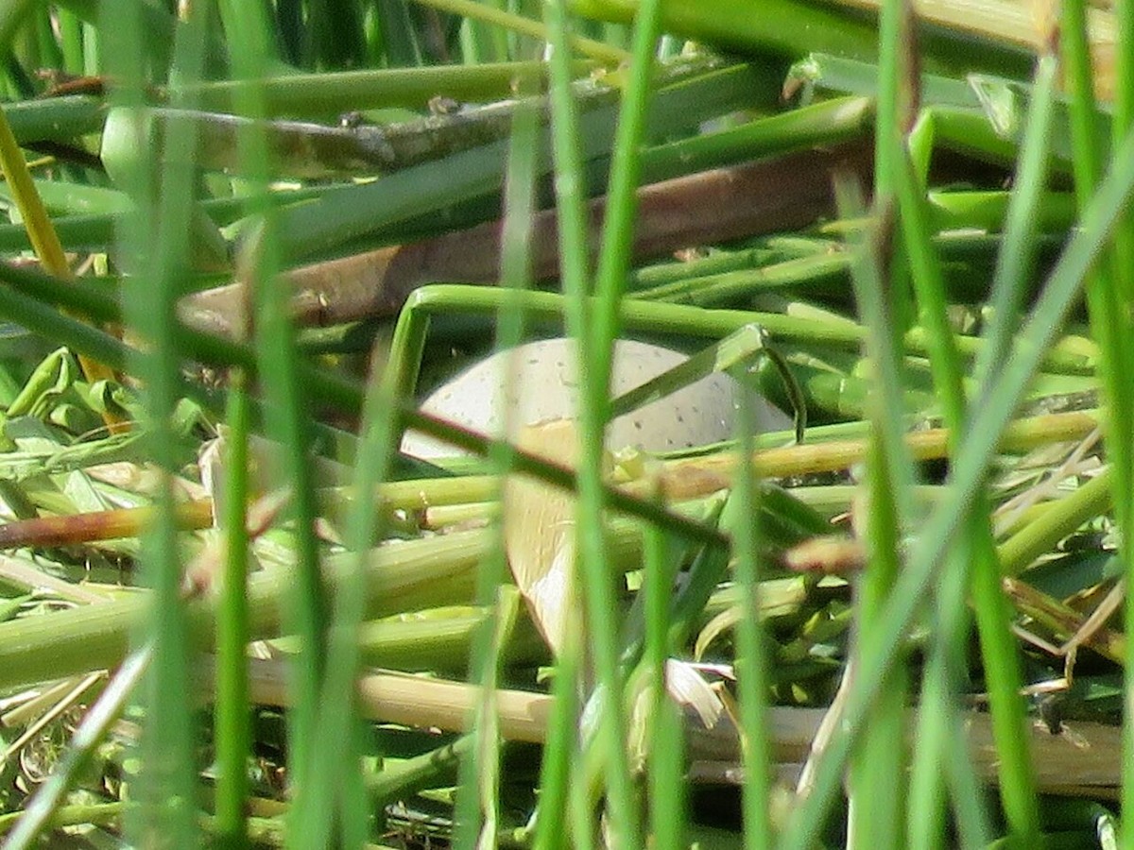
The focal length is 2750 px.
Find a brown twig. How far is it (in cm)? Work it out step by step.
Pixel: (476, 249)
Opposite edges: (187, 317), (867, 164)
Apparent size = sqrt((867 - 187)^2 + (317 - 164)^2) = 697 px
Physical size: about 9.7 cm
Distance = focal length * physical size / apparent size = 2750 * 9.7 / 697 = 38.3 cm
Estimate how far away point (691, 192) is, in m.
0.384
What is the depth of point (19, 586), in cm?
32.2
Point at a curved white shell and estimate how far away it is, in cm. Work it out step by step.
Pixel: (558, 396)
Opposite edges: (429, 396), (789, 419)
Apparent size = sqrt((789 - 429)^2 + (419 - 396)^2) = 361 px
Physical size: about 4.6 cm
Distance = focal length * physical size / apparent size = 2750 * 4.6 / 361 = 35.0 cm
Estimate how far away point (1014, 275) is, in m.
0.211
